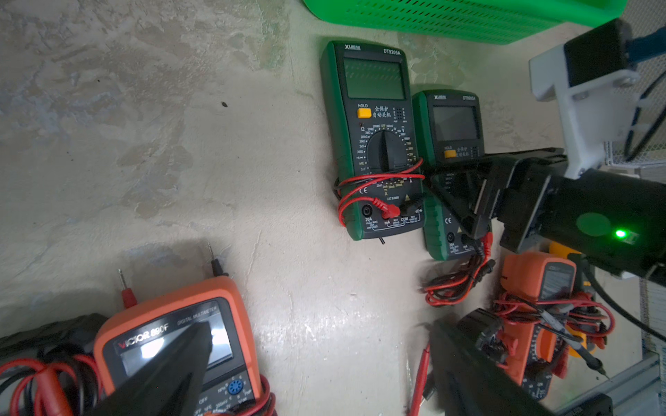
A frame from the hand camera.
Point (245, 97) appears at a camera distance of 19.9 centimetres.
Point (434, 41) appears at a camera distance of 27.4 centimetres.
Point (486, 177) appears at a camera distance of 17.8 centimetres.
Point (114, 166) appears at a camera distance of 16.7 centimetres.
Point (55, 235) appears at a camera distance of 15.5 centimetres.
